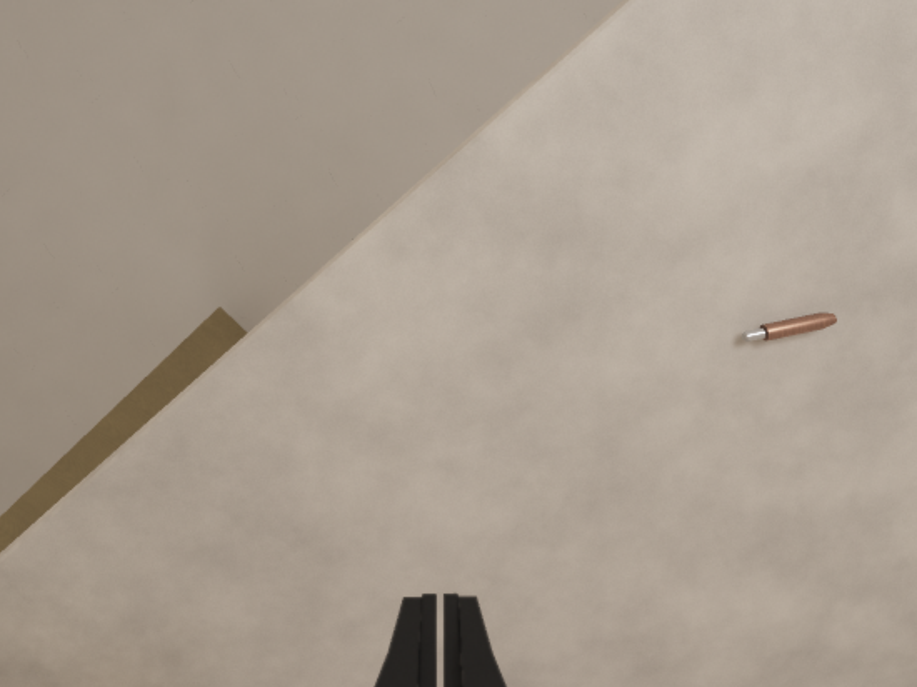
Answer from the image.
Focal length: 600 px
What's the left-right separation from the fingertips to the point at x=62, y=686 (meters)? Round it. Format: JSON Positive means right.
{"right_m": -0.23}
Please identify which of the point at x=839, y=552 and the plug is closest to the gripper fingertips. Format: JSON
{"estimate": "plug"}
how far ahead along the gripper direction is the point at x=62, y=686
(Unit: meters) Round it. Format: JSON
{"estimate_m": 0.22}
